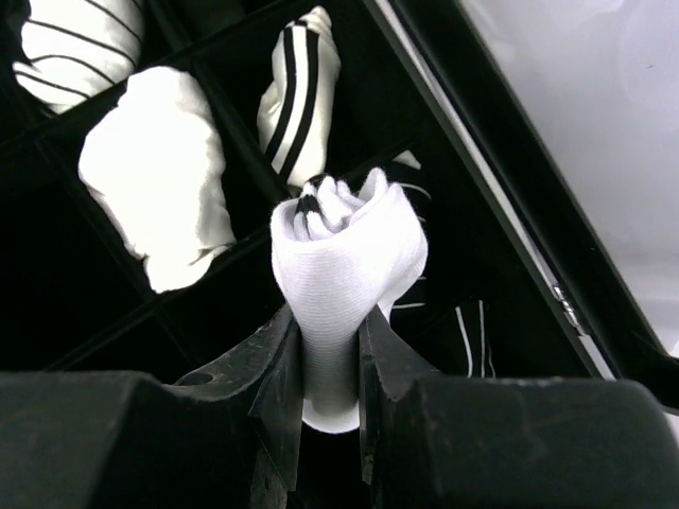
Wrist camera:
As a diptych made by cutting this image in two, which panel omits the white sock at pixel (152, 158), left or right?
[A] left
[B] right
[B]
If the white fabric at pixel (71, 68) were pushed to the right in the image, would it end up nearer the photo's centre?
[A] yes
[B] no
[A]
